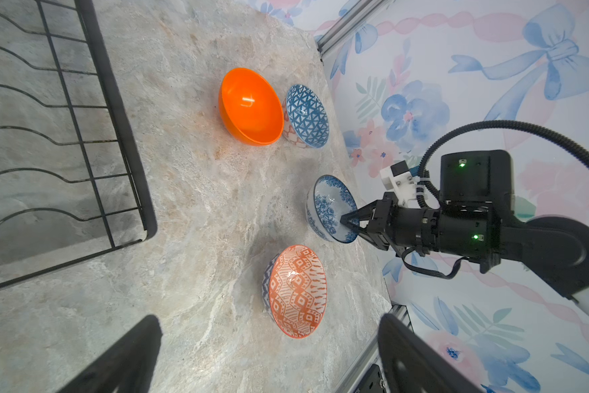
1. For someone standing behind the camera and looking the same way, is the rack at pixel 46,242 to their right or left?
left
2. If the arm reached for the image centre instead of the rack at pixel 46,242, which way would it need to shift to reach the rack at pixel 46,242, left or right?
left
